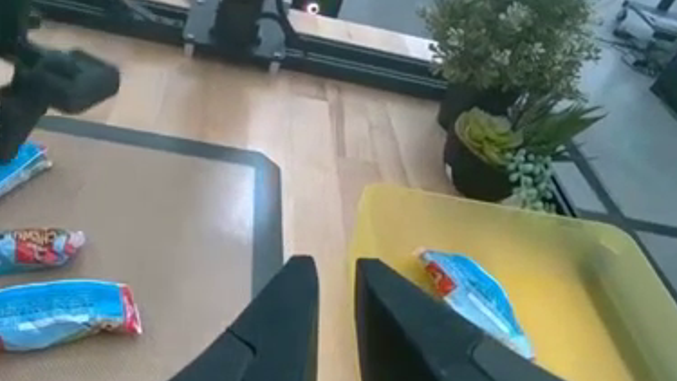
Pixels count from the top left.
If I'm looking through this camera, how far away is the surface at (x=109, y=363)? 36.7 centimetres
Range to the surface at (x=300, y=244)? 51.3 centimetres
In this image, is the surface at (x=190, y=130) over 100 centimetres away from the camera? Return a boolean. False
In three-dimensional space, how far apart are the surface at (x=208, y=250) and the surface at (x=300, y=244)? 8.4 centimetres
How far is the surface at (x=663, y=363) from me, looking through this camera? 49.0 centimetres
